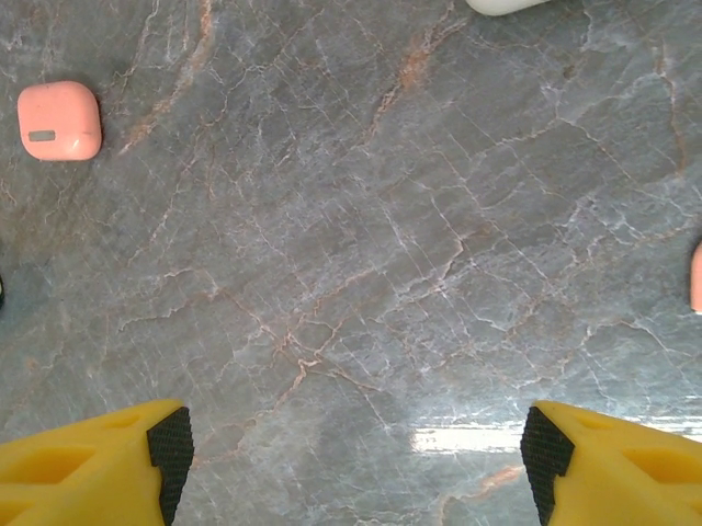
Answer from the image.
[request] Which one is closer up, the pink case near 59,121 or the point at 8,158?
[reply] The pink case near 59,121.
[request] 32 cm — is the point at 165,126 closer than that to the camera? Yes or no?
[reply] Yes.
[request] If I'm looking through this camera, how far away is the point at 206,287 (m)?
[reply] 0.245 m.
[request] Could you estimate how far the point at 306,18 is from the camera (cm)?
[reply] 18.8 cm.
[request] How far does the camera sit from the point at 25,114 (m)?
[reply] 0.256 m.
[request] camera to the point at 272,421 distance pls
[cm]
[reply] 24.2 cm.
